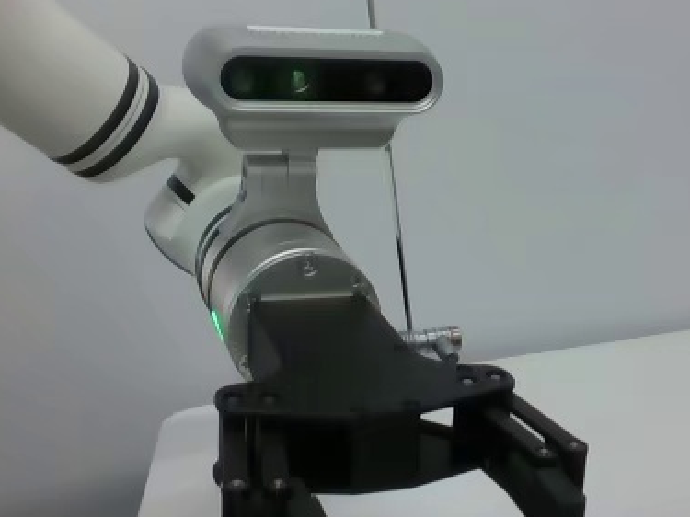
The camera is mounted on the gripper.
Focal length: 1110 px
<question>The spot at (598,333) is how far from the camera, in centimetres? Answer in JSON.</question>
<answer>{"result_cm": 88.3}</answer>
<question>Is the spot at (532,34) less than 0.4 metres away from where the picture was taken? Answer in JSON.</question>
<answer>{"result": false}</answer>
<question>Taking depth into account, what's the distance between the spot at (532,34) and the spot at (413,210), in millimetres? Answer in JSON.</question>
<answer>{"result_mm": 164}</answer>
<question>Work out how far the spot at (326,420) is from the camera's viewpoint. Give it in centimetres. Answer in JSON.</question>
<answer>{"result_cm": 31.1}</answer>
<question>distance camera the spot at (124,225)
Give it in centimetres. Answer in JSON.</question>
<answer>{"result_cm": 84.2}</answer>
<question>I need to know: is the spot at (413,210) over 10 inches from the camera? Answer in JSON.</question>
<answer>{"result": true}</answer>
